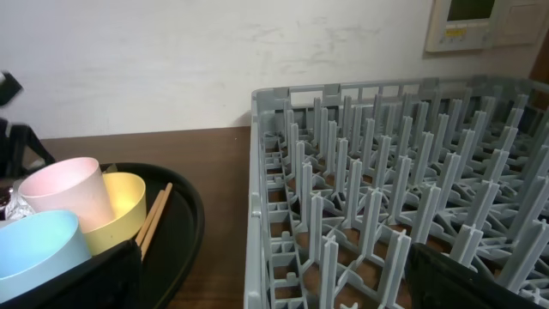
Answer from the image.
The arm's lateral step to align the jaws with the bowl at pixel [43, 241] is 213 mm to the left.
The arm's lateral step to align the jaws with the shallow black tray at pixel [176, 241] is 114 mm to the left.
Projected onto the approach axis, the distance from the fingertips to the shallow black tray at pixel [176, 241] comes to 182 mm.
